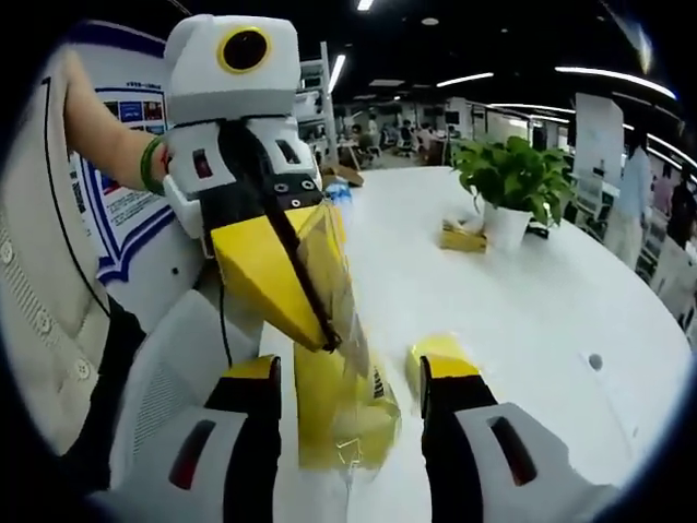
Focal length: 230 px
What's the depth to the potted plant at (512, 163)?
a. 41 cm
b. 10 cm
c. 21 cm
a.
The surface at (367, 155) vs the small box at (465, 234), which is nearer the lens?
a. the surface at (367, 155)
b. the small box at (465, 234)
b.
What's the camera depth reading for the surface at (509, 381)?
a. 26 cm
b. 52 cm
a.
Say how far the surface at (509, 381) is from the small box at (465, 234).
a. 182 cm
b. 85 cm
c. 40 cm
c.
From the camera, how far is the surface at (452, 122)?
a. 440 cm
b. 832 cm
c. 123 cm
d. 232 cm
a.
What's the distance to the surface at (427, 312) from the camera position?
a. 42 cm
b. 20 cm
a.
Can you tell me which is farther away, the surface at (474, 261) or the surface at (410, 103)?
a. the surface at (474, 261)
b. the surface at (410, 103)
b.
